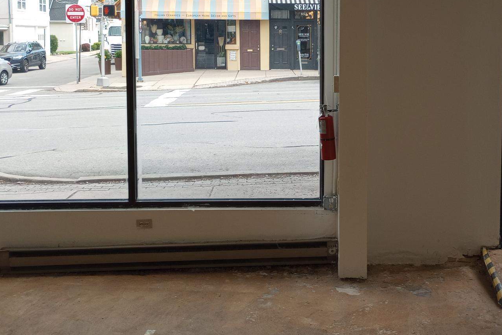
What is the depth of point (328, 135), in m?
4.61
